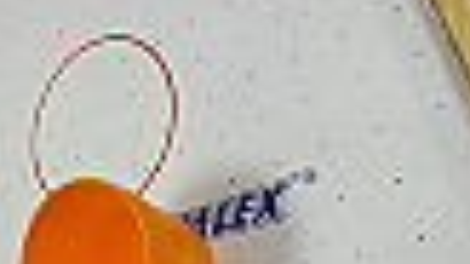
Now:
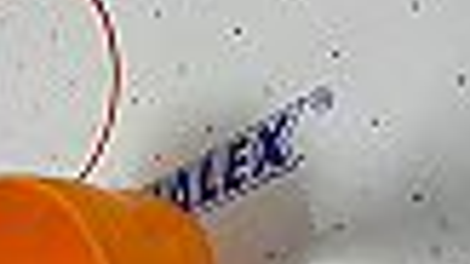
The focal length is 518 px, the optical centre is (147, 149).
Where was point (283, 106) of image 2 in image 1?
[283, 175]
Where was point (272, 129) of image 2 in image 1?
[273, 189]
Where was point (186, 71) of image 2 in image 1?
[222, 138]
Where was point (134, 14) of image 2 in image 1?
[193, 93]
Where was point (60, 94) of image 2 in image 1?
[128, 136]
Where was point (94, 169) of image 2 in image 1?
[146, 192]
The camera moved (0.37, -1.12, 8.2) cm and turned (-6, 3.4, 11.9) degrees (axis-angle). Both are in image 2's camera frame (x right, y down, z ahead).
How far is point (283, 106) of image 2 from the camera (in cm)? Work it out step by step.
Match in image 1: (283, 175)
Lens distortion: small
With the camera's turn undone = (283, 175) rotated by (6, -3.4, -11.9) degrees = (248, 96)
Disparity in x = 248 - 283 = -35 px
Pixels from centre = 248 - 147 = 101 px
Depth = (focal length × move right - pixels from centre × move ahead) / disparity = (518 × 0.37 - 101 × 8.2) / (-35) = (191.66 - 828.2) / (-35) = -636.54 / (-35) = 18.2 cm
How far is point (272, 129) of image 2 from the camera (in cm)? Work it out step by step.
Match in image 1: (273, 189)
Lens distortion: small
With the camera's turn undone = (273, 189) rotated by (6, -3.4, -11.9) degrees = (241, 112)
Disparity in x = 241 - 272 = -31 px
Pixels from centre = 241 - 147 = 94 px
Depth = (focal length × move right - pixels from centre × move ahead) / disparity = (518 × 0.37 - 94 × 8.2) / (-31) = (191.66 - 770.8) / (-31) = -579.14 / (-31) = 18.7 cm
